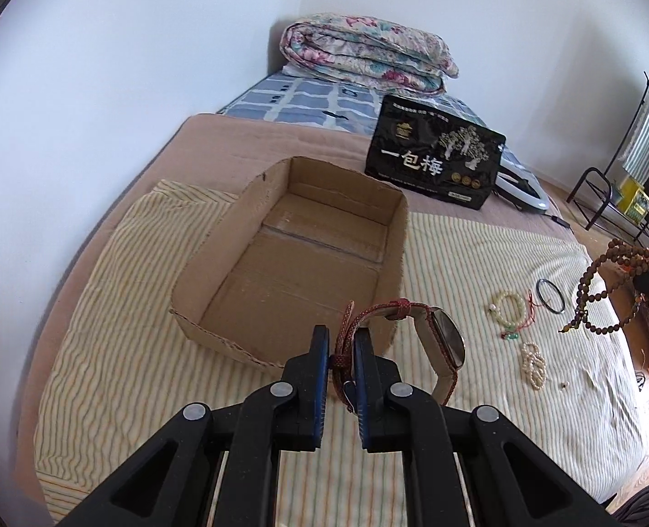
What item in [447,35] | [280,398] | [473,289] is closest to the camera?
[280,398]

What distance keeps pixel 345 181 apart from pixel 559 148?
211.3cm

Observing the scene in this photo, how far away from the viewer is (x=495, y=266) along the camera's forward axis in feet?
1.207

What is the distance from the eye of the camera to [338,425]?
0.694 feet

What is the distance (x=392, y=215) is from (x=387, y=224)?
0.017 m

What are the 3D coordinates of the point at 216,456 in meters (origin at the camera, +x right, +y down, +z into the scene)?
(-0.032, 0.055, 0.062)

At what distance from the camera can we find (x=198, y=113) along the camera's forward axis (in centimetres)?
52.0

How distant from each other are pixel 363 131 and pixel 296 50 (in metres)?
0.609

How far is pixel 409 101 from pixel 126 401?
54.1 centimetres

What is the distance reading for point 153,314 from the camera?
0.245m

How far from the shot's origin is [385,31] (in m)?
0.793

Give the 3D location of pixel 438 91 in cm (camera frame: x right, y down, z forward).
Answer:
(48.4, -74.6, 97.7)

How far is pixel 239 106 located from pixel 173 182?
0.428m

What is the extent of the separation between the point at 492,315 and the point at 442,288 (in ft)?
0.260

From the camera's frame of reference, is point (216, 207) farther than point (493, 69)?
No

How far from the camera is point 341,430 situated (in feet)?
0.685

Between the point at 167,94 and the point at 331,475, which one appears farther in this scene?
the point at 167,94

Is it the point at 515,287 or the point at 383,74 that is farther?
the point at 383,74

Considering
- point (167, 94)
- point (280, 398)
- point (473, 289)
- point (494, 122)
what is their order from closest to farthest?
point (280, 398) → point (473, 289) → point (167, 94) → point (494, 122)

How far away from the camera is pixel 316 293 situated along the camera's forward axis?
290mm

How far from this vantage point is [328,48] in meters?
0.872

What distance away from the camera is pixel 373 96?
2.992 feet

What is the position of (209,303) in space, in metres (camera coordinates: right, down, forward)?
(-0.114, 0.039, 0.260)
